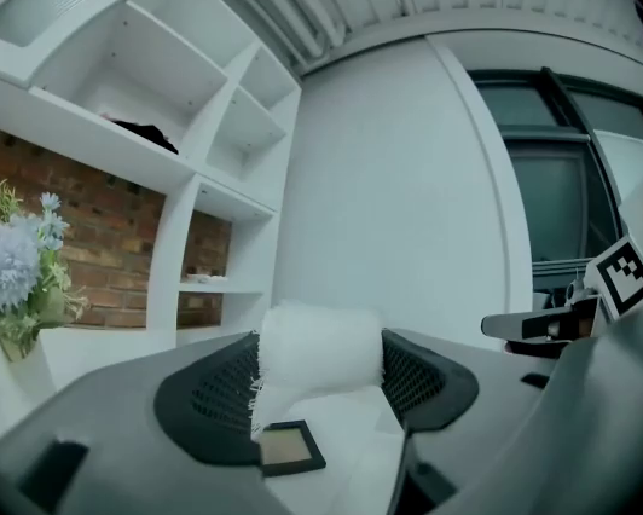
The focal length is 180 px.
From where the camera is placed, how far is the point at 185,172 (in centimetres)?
32.1

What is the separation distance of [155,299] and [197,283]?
0.475 feet

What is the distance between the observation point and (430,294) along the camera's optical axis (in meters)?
0.59

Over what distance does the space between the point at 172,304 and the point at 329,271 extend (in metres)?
0.59

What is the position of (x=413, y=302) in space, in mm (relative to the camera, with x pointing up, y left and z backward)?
(-166, -331, -618)

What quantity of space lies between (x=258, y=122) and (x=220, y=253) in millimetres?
524

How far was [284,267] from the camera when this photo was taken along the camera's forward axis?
0.91m

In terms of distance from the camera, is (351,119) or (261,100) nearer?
(261,100)

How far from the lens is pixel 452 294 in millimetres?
559

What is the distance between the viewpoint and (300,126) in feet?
3.38

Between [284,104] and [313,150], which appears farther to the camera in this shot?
[313,150]

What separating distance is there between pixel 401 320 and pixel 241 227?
26.64 inches

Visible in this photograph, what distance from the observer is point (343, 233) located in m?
0.79

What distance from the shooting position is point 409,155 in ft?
2.26

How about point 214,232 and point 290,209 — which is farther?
point 290,209

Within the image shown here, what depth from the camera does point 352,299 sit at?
0.73m

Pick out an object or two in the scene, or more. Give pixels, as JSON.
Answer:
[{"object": "roll", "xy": [320, 347]}]

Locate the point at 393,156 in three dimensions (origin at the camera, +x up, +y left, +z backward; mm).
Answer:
(447, -329, -721)
